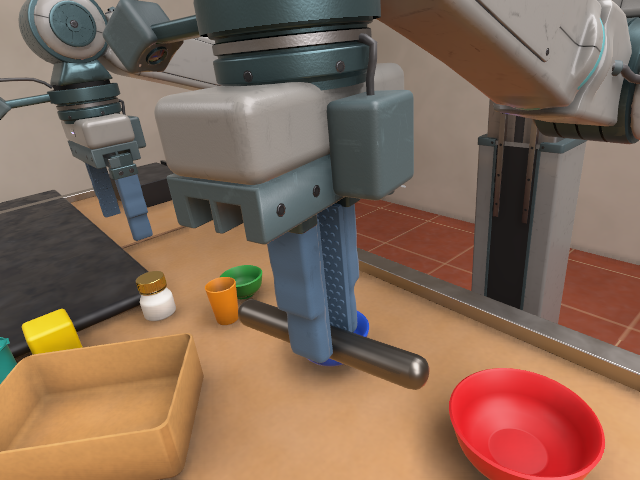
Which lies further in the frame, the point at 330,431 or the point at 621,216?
the point at 621,216

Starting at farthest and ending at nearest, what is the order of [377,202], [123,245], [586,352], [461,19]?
[377,202] → [123,245] → [586,352] → [461,19]

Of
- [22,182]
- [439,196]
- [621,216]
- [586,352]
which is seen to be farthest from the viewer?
[439,196]

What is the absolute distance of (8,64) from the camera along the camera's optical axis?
84.40 inches

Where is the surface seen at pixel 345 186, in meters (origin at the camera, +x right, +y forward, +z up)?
(0.010, 0.161, 0.020)

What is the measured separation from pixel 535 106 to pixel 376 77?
0.562 feet

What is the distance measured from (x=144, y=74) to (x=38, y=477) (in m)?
0.400

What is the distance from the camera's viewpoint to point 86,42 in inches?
16.49

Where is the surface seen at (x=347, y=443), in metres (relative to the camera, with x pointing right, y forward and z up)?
(0.025, 0.382, -0.182)

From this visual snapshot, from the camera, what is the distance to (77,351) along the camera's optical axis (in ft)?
1.483

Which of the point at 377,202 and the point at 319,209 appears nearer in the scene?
the point at 319,209

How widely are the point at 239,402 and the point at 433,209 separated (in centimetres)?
263.2

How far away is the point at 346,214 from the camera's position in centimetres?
20.3

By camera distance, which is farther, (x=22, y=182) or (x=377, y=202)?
(x=377, y=202)

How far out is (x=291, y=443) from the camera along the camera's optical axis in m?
0.388

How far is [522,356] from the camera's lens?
459 mm

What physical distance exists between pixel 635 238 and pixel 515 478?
7.268 feet

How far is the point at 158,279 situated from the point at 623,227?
223.8 centimetres

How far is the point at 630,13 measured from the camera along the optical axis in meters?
0.356

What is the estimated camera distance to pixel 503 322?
0.491 meters

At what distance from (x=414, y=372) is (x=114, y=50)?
0.673 ft

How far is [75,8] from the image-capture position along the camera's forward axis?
0.406 meters

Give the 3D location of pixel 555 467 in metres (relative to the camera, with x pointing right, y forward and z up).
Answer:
(0.183, 0.331, -0.177)
